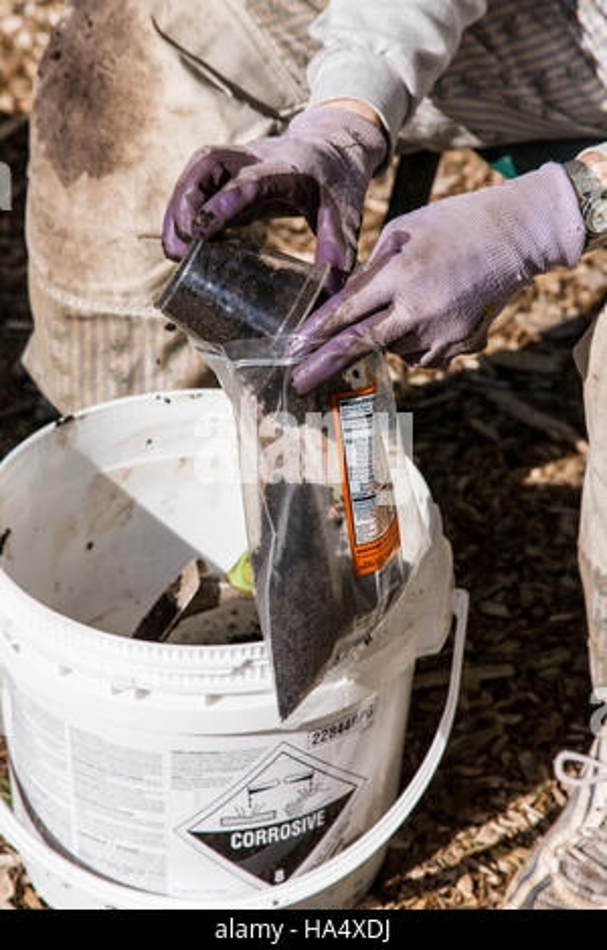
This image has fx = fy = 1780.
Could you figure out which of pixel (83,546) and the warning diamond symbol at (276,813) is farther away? pixel (83,546)
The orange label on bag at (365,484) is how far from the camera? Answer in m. approximately 1.007 m
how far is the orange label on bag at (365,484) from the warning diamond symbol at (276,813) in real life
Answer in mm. approximately 214 mm
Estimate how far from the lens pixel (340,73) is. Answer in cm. approximately 114.4 cm
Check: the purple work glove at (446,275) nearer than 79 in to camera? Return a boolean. true
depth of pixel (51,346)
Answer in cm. approximately 138.4 cm
